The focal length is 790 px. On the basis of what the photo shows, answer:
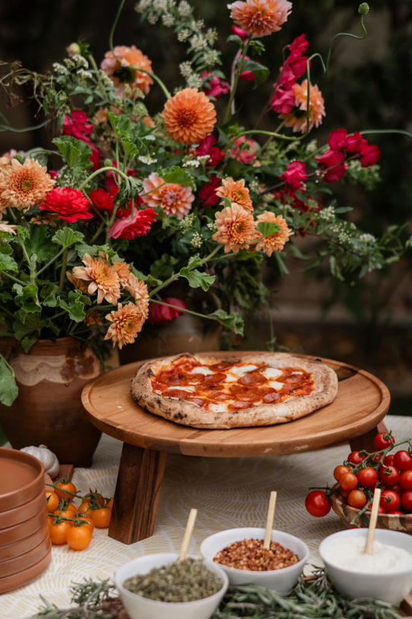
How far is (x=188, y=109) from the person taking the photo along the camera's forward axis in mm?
1778

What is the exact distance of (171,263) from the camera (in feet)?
6.23

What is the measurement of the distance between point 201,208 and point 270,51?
8.63 feet

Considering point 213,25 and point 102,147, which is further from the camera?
point 213,25

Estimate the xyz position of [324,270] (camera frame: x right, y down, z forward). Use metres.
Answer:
(0.60, -0.20, 4.04)

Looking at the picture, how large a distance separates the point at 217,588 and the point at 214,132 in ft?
4.22

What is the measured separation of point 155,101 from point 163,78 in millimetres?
157

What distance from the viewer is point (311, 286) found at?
22.6 ft

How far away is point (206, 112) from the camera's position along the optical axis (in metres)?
1.78

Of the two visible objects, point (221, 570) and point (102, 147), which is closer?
point (221, 570)

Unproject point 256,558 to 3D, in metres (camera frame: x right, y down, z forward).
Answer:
(0.08, 0.40, 1.27)

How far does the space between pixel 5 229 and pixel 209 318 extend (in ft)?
1.87

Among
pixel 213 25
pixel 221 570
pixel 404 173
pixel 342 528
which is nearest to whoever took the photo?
pixel 221 570

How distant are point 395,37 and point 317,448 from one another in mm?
3065

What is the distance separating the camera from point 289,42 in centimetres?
407

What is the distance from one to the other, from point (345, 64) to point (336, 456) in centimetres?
471

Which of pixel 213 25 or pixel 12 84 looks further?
pixel 213 25

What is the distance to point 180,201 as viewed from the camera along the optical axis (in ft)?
5.84

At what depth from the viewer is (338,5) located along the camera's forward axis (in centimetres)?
337

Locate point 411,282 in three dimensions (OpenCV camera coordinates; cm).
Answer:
(158, -21, 614)

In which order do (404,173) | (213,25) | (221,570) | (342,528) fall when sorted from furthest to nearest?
(213,25), (404,173), (342,528), (221,570)

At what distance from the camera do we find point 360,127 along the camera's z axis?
4301mm

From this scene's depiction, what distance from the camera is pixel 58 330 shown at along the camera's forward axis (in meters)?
1.75
